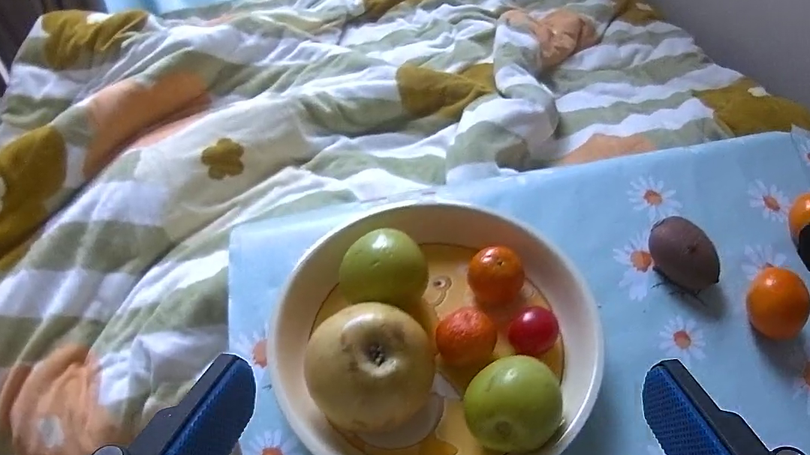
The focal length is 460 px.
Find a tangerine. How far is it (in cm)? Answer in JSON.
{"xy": [777, 298], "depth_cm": 27.4}
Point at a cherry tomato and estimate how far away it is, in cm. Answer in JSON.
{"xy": [535, 329], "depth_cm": 26.9}
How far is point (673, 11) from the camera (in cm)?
118.2
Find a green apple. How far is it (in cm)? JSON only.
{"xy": [514, 399], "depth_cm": 21.8}
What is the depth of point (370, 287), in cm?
26.7
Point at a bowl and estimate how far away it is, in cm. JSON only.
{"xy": [447, 231], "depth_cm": 33.1}
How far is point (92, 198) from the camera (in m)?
0.528
